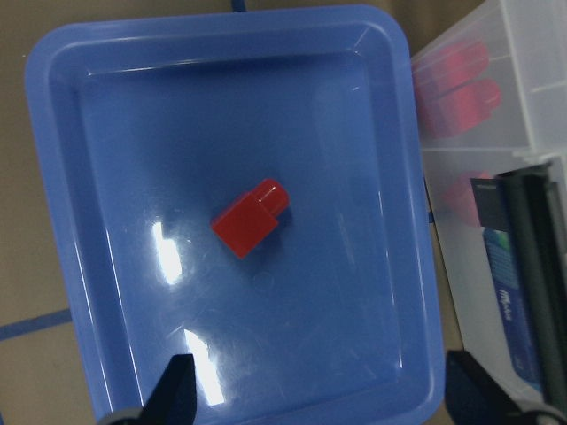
Need depth of the blue tray from the camera. Answer: 25.6 cm
Need depth of the red block from the camera. Answer: 28.1 cm
Give an estimate of the overall length of the red block. Answer: 5.8 cm
